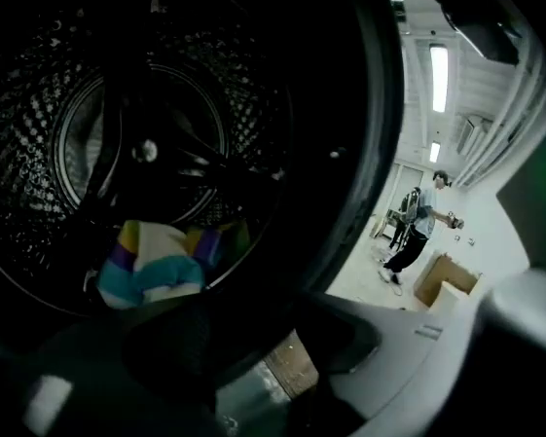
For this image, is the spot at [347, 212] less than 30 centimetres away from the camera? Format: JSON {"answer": true}
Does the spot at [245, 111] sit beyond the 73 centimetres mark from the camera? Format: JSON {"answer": false}
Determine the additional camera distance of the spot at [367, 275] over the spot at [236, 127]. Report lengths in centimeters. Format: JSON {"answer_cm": 130.8}
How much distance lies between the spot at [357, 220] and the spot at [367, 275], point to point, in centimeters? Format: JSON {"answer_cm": 202.0}
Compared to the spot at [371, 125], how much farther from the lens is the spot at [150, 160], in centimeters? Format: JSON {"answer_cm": 22.9}
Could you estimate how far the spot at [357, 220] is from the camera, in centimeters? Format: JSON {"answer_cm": 17.2}
